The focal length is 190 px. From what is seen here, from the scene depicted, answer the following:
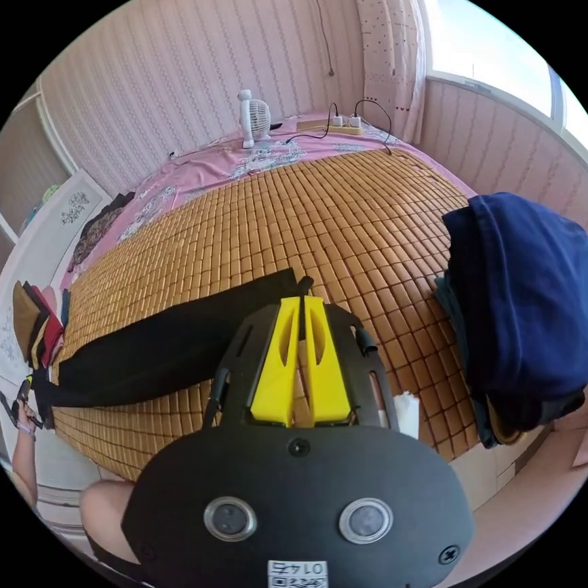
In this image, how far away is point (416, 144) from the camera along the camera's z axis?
1.010m

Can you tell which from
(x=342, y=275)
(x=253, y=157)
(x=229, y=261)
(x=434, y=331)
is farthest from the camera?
(x=253, y=157)

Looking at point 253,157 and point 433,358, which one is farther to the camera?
point 253,157

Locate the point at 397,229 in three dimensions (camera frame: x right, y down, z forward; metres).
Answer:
(0.234, -0.147, 0.382)

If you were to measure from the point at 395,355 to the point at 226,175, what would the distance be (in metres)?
0.894

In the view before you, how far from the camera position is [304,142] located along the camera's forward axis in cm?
78.5

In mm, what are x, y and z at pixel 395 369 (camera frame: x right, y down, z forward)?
(150, 112, 246)

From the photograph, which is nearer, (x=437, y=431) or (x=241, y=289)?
(x=437, y=431)

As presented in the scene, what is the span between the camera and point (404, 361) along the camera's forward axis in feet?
0.812

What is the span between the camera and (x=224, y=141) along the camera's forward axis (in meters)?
1.156

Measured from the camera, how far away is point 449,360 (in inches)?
8.96

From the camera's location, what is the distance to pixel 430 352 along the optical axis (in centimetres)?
24.3

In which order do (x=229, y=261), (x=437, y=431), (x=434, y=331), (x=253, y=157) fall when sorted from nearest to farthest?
(x=437, y=431) → (x=434, y=331) → (x=229, y=261) → (x=253, y=157)

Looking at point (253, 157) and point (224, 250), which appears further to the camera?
point (253, 157)

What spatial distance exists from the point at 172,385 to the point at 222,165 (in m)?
0.998

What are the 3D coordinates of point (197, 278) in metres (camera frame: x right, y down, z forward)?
(-0.234, -0.038, 0.428)

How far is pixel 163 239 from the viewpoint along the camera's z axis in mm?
571

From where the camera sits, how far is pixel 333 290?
0.335 m

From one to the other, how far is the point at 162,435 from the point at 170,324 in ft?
0.770

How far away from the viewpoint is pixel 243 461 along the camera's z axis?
3.9 cm

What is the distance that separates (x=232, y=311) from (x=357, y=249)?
0.910 ft

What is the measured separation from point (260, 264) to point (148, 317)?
32.3 centimetres

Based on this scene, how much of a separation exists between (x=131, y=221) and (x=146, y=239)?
1.406 ft
